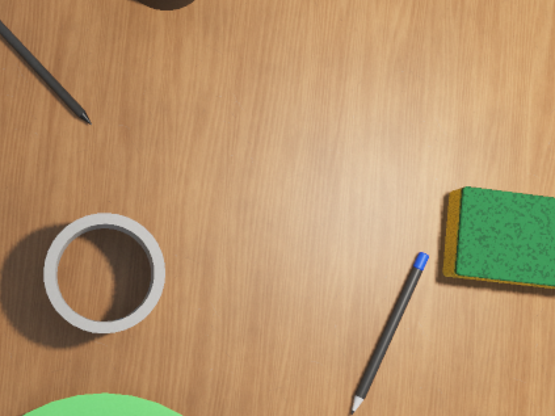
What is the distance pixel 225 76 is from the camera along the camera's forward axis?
2.911 feet

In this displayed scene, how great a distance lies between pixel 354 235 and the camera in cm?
89.4

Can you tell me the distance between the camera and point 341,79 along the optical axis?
0.91 meters

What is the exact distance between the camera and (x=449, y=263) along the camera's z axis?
34.96 inches

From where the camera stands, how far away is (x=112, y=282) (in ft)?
2.81

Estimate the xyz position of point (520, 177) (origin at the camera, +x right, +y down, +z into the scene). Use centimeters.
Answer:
(21.3, -2.7, 92.4)

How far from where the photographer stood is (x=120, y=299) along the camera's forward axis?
0.85 metres

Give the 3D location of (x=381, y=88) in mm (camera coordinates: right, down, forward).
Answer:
(90, -103, 910)

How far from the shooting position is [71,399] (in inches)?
32.58

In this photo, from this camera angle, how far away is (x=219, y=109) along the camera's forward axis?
884 millimetres

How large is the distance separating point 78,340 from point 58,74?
0.719ft

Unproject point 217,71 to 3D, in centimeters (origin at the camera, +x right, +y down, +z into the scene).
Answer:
(-5.1, -11.5, 88.7)

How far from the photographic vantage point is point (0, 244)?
843mm
